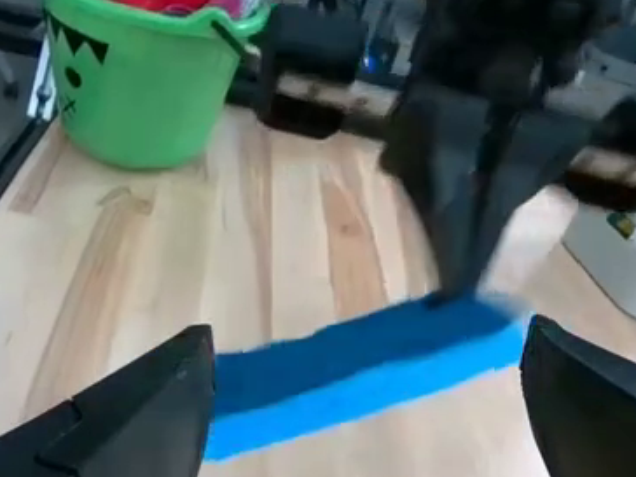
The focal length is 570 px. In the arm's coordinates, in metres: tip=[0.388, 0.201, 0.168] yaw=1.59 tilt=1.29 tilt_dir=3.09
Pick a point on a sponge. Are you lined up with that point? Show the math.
Sponge: at (362, 376)
Going straight down, the gripper lands: below the image
Error right in the image ≈ 0.015 m
Error up in the image ≈ 0.046 m
Image right, in the arm's axes = (cos(yaw), sin(yaw)) = (cos(1.59), sin(1.59)) = (-0.019, 1.000)
Image up, in the arm's axes = (-sin(yaw), cos(yaw)) = (-1.000, -0.019)
Move = error right × image right + error up × image up = 0.015 × (-0.019, 1.000) + 0.046 × (-1.000, -0.019) = (-0.046, 0.014) m
New position = tip + move = (0.388, 0.201) + (-0.046, 0.014) = (0.342, 0.215) m
Distance to move = √((-0.046)² + 0.014²) = 0.048 m
Lined up (within 0.02 m)? 0.048 ≥ 0.02, so no
